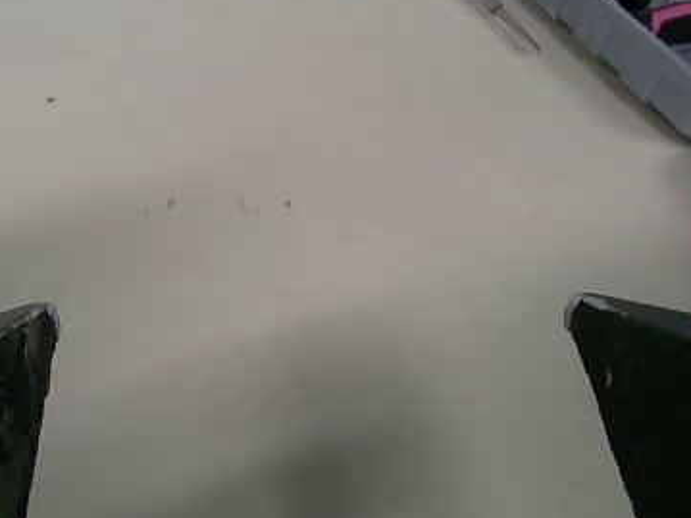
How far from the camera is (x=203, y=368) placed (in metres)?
0.146

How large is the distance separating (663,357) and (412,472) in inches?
2.75

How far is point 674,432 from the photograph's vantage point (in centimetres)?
8.5

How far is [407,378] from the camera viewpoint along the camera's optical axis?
159 mm

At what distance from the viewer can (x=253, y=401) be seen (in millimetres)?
145

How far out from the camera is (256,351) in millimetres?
153

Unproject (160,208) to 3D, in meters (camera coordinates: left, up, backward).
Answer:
(0.042, 0.012, -0.170)

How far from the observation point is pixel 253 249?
0.559 feet

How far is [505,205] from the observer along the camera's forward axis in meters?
0.203

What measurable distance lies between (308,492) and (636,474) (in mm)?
63

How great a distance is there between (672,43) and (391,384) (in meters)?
0.182

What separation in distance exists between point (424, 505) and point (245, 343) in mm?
46

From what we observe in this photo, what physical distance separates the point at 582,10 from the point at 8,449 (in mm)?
246

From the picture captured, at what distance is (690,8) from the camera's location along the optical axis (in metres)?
0.270

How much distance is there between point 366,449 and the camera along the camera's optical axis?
0.147 metres

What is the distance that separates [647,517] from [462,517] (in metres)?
0.056

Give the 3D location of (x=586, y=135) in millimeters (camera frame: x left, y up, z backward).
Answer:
(-70, 36, -232)

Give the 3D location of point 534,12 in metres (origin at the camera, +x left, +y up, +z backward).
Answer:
(-0.065, 0.086, -0.273)
